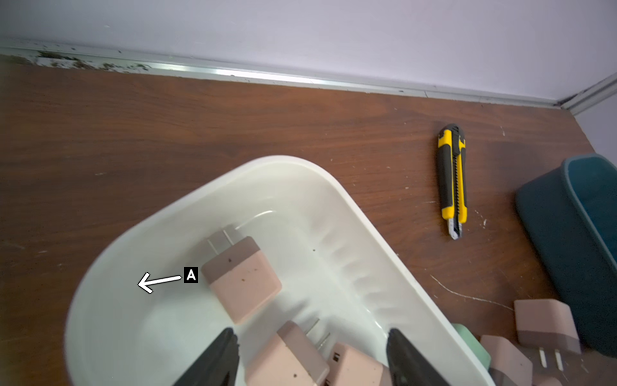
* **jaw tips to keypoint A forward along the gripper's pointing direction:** 4cm
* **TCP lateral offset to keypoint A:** left 10cm
